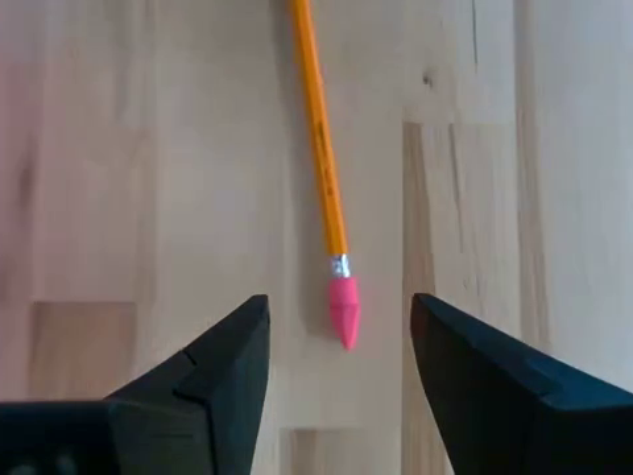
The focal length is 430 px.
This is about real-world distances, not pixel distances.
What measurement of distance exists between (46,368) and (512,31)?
21.8 cm

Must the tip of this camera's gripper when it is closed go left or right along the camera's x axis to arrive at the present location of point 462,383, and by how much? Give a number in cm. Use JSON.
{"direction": "right", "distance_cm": 2.0}

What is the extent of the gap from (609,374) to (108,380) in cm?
18.6

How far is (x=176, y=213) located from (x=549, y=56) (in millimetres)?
157

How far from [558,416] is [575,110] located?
0.153 m

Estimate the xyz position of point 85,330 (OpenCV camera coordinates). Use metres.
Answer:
(-0.084, 0.034, 0.151)

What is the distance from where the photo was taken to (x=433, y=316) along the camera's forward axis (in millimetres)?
91

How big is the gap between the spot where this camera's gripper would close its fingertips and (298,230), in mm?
55

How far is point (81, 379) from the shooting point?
15.0 cm

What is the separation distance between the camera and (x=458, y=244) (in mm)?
163

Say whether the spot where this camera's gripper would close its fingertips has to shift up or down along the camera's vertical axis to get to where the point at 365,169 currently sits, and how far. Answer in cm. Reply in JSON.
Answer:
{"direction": "up", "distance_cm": 4.4}

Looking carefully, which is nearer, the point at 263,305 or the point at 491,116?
the point at 263,305

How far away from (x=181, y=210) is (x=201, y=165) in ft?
0.060

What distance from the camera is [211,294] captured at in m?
0.155

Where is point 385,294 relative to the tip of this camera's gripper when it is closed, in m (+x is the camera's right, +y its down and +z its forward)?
(0.018, 0.003, 0.050)

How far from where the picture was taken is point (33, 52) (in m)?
0.156

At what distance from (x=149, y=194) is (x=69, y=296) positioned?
47mm

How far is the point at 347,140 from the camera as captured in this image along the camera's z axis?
0.532 feet

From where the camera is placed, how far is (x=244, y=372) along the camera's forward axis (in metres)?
0.075

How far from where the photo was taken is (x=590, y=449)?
0.050 m

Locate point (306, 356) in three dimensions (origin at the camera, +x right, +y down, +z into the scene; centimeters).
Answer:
(-0.4, 4.4, 15.6)

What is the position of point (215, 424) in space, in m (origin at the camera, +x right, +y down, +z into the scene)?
(-0.014, 0.027, 0.060)

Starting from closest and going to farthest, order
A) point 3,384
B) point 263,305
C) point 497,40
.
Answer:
point 263,305 → point 3,384 → point 497,40

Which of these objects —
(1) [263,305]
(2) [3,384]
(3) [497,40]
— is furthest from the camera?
(3) [497,40]

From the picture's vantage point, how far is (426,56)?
0.167m

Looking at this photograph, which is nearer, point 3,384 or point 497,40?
point 3,384
